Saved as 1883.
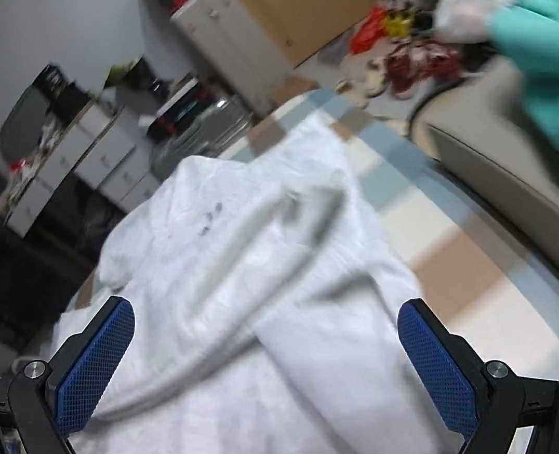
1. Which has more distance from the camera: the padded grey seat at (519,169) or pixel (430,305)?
pixel (430,305)
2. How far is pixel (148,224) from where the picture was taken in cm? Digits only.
42
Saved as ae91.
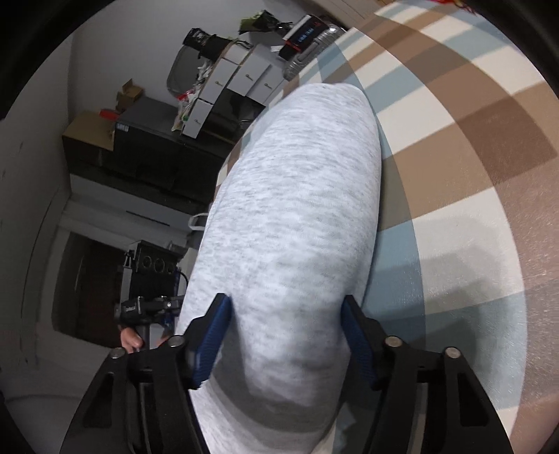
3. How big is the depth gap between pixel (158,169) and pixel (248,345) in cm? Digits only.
172
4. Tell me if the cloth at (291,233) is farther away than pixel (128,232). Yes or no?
no
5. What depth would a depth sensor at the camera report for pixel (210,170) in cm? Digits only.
190
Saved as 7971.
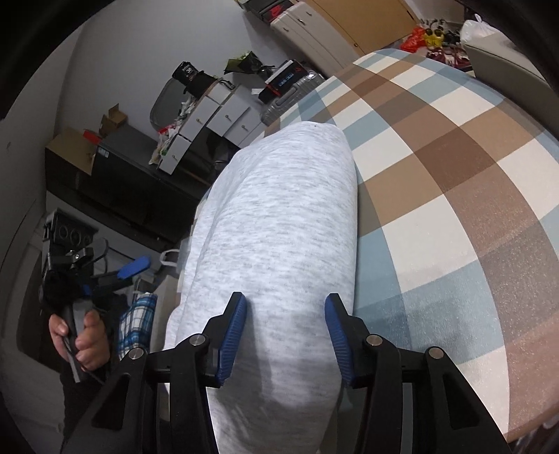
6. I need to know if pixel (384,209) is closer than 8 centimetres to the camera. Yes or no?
no
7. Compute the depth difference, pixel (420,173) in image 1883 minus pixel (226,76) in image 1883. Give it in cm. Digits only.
-102
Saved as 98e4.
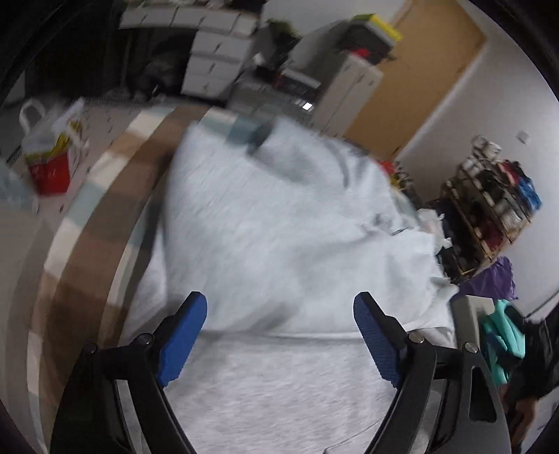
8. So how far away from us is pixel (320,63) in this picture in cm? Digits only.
121
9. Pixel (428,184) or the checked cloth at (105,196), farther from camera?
pixel (428,184)
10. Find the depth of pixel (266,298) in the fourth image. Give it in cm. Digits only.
17
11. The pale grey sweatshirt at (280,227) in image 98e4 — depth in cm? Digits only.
21
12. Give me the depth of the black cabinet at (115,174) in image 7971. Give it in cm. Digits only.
146
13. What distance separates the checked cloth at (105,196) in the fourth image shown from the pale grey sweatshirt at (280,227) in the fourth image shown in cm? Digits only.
22
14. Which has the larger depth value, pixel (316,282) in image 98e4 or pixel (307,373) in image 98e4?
pixel (316,282) in image 98e4
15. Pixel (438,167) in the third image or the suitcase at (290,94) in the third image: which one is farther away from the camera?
suitcase at (290,94) in the third image
